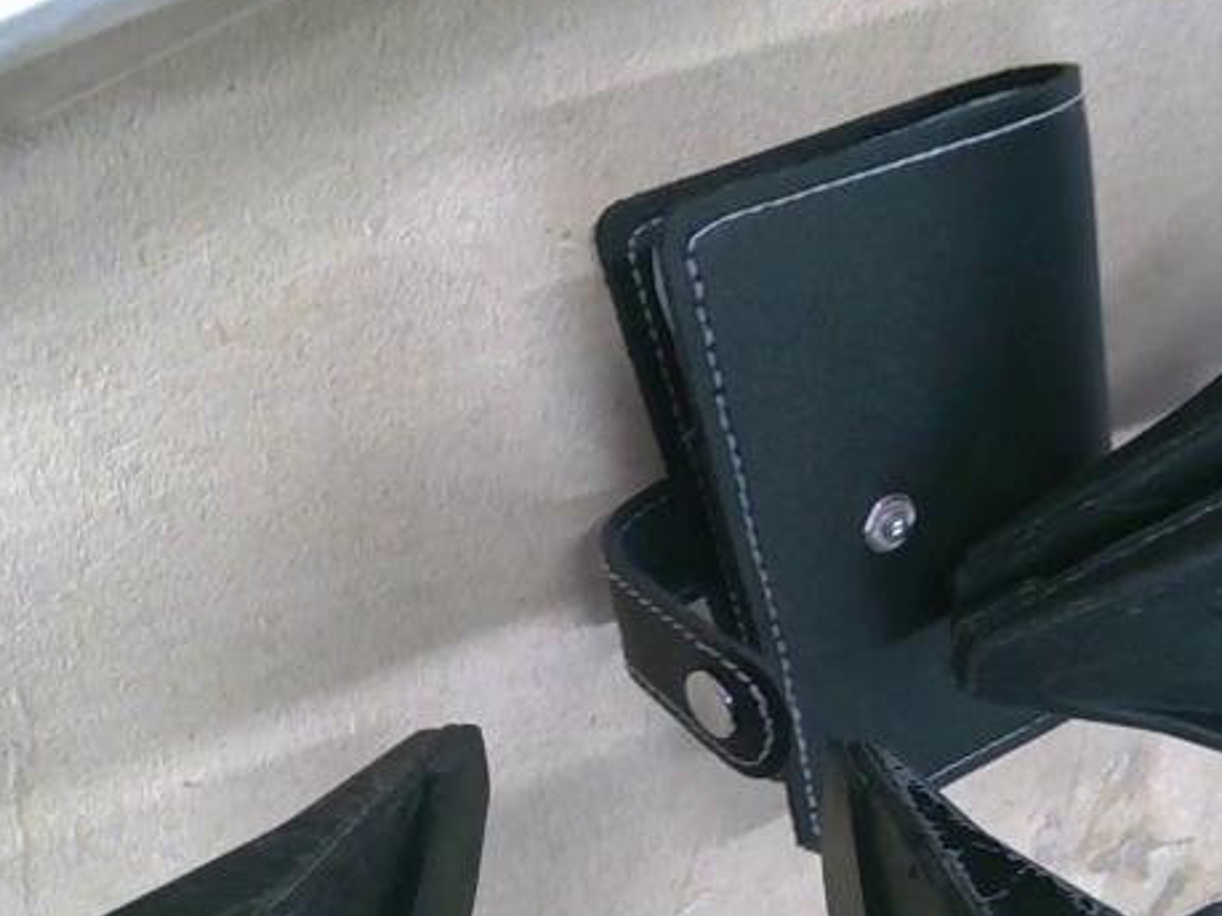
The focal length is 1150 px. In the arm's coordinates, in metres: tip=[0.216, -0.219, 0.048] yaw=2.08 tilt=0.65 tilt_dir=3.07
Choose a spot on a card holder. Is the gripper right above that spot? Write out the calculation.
Card holder: at (855, 299)
Where the gripper would land: (565, 652)
Offset right in the image ~ 0.032 m
Offset up in the image ~ 0.057 m
Image right, in the arm's axes = (cos(yaw), sin(yaw)) = (cos(2.08), sin(2.08)) = (-0.487, 0.873)
Image up, in the arm's axes = (-sin(yaw), cos(yaw)) = (-0.873, -0.487)
Move = offset right * image right + offset up * image up = 0.032 * (-0.487, 0.873) + 0.057 * (-0.873, -0.487) = (-0.065, 0.000) m
Goal = tip + move = (0.216, -0.219) + (-0.065, 0.000) = (0.151, -0.219) m
Distance to move = sqrt((-0.065)**2 + 0.000**2) = 0.065 m
Lined up (within 0.02 m)? 0.065 >= 0.02, so no
